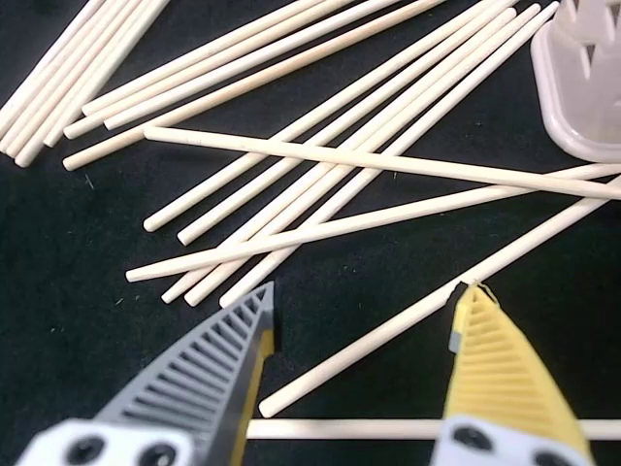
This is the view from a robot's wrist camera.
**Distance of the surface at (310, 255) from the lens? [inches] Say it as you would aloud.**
Seven inches.

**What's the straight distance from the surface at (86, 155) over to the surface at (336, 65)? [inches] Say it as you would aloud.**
Four inches.

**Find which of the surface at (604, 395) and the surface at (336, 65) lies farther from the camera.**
The surface at (336, 65).

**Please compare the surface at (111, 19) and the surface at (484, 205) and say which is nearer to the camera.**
The surface at (484, 205).

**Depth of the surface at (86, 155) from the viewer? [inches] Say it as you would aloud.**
Seven inches.

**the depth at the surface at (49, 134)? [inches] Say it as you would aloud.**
Eight inches.

